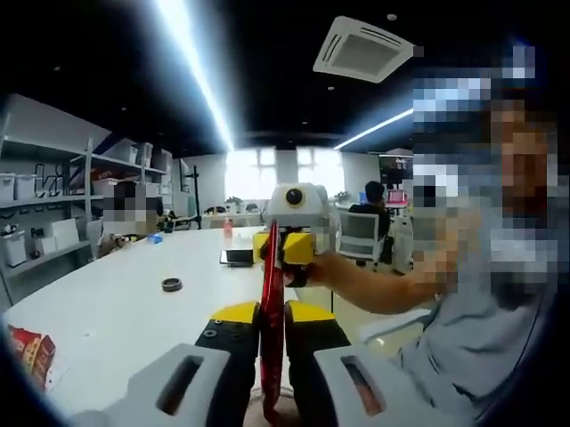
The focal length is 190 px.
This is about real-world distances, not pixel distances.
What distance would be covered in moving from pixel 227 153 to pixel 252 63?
11.780ft

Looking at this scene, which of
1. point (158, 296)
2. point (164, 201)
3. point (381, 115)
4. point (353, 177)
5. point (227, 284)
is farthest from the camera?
point (353, 177)

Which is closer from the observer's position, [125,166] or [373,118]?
[125,166]

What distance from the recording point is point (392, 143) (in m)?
4.61

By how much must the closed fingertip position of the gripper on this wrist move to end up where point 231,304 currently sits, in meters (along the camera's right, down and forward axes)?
(-0.140, 0.216, 0.377)

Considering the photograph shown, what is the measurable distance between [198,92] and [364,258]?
3.29 meters

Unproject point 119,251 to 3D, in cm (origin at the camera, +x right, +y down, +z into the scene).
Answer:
(-115.3, 26.3, 97.6)

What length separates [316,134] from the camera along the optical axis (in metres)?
4.42

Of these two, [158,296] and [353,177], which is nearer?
[158,296]

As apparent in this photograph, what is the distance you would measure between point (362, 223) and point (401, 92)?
2.29 m

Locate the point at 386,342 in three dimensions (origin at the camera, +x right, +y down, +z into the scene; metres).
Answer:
(0.307, 0.367, 0.379)

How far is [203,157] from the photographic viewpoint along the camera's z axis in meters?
5.07

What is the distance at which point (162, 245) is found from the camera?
1.21 m

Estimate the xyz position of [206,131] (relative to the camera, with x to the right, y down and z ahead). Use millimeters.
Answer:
(-1635, -1880, 3696)

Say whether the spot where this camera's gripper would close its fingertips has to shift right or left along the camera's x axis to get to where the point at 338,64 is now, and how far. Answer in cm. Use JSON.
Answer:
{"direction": "right", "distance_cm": 66.5}

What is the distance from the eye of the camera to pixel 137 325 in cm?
33.0

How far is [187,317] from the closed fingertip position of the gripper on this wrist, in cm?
44.7

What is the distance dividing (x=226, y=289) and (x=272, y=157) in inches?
199.05

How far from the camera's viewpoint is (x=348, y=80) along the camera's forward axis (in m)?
2.04

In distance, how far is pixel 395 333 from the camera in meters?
0.40

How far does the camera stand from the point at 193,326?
14.93 inches

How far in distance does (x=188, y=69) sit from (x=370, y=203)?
2.75m

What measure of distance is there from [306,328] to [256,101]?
131.39 inches

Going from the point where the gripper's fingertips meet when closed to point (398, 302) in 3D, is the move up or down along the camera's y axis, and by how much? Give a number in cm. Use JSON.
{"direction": "down", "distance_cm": 11.5}

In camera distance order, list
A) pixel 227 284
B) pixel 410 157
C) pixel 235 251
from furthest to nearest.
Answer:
pixel 410 157
pixel 235 251
pixel 227 284

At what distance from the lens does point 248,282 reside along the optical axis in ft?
2.15
